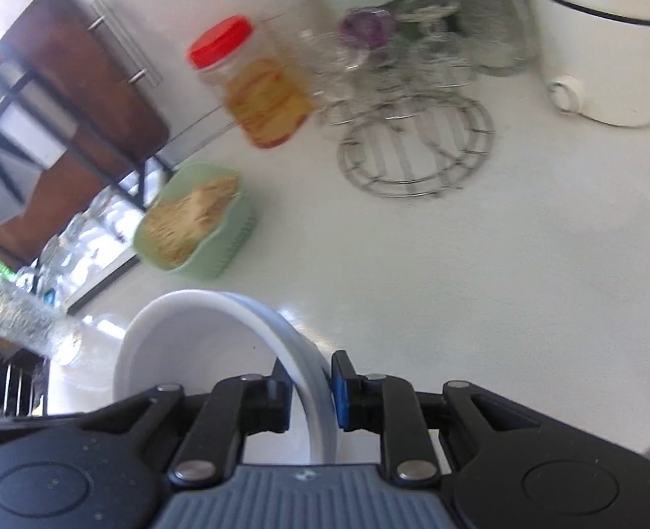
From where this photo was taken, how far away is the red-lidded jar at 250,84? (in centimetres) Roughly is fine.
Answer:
42 centimetres
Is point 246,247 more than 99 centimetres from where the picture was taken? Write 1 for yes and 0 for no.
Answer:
0
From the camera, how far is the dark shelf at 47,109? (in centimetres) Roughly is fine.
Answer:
31 centimetres
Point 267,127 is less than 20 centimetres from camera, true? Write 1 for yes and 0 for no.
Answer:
0
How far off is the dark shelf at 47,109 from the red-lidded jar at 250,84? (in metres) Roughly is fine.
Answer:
0.25 metres
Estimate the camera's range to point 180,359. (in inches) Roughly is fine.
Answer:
7 inches
